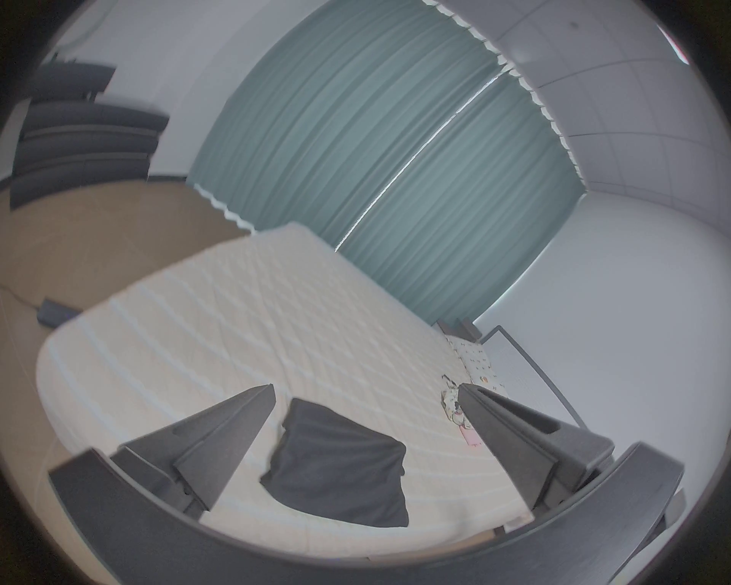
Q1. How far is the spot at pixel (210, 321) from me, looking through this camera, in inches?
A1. 14.0

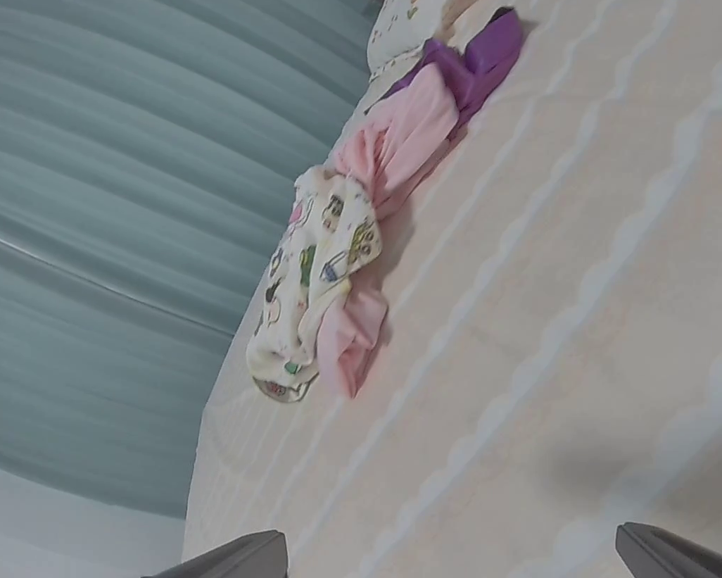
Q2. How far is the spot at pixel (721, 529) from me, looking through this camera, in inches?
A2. 2.3

